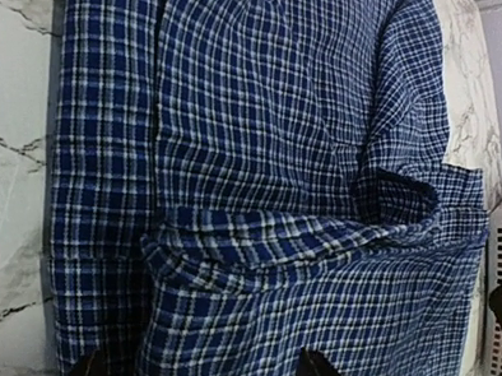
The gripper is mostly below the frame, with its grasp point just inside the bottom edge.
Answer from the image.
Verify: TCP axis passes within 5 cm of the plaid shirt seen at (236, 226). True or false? true
